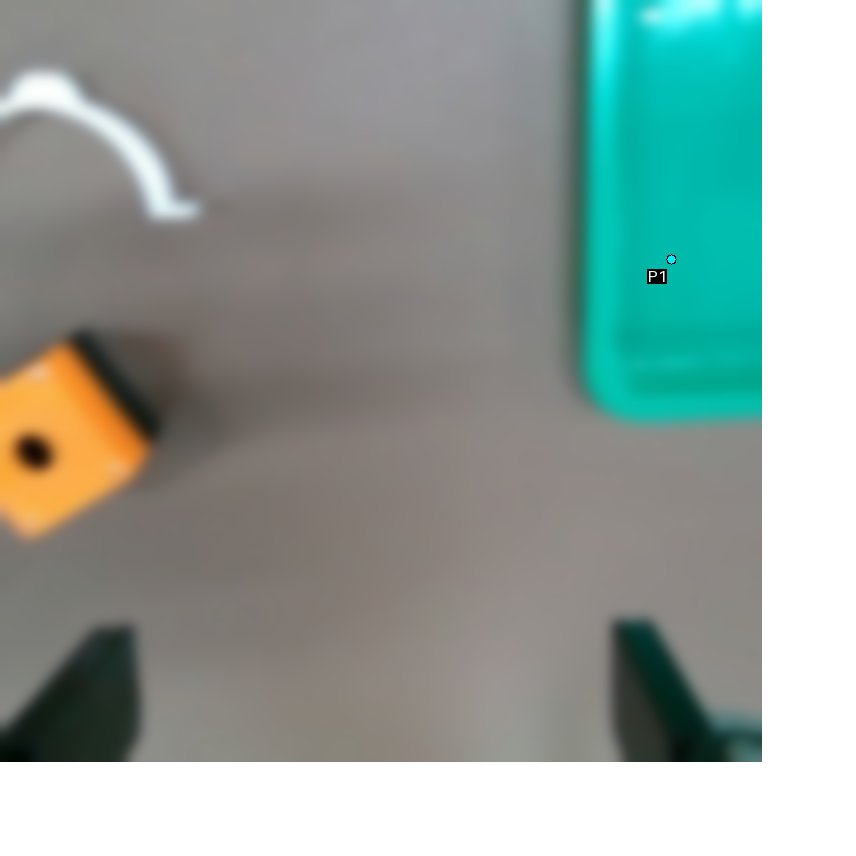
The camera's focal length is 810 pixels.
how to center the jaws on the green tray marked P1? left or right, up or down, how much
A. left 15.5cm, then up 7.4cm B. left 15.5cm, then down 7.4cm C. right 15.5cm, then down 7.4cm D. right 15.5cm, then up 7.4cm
D.
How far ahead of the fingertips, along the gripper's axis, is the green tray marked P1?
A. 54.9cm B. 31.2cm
B.
